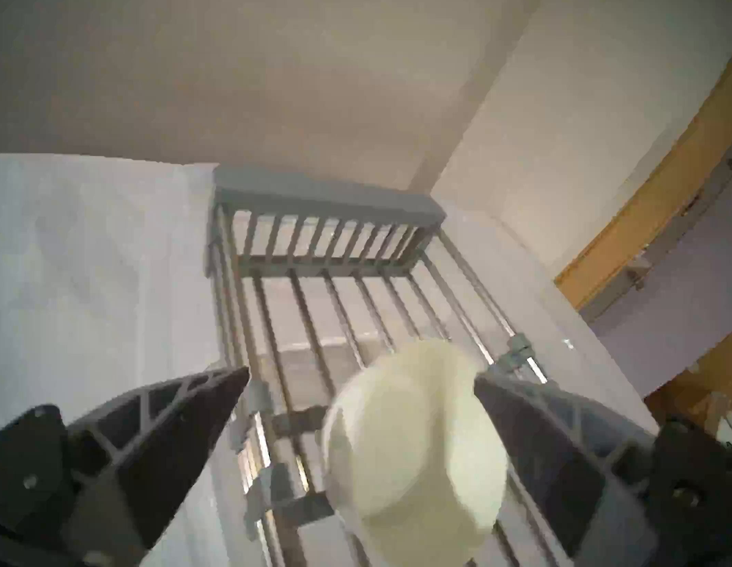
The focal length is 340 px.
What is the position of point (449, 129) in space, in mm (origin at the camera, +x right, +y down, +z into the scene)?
(284, -522, 1095)

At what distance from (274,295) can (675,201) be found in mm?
1150

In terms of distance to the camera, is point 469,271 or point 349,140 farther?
point 349,140

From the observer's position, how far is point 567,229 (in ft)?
2.84

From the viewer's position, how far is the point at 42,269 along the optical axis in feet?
1.15

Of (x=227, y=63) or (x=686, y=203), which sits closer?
(x=227, y=63)

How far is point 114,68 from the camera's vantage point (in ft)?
2.05

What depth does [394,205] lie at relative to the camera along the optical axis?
0.30 metres

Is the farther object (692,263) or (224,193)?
(692,263)

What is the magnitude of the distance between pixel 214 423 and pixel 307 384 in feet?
1.06

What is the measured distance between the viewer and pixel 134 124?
0.74 m

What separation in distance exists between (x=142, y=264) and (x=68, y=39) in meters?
0.62

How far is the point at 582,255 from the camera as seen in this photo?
0.92 meters

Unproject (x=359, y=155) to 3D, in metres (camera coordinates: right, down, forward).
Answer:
(-0.020, -0.411, 1.055)

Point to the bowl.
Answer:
[414,460]

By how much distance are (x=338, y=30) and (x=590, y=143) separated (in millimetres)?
699

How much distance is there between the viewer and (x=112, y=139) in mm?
744

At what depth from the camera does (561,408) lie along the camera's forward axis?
79 mm
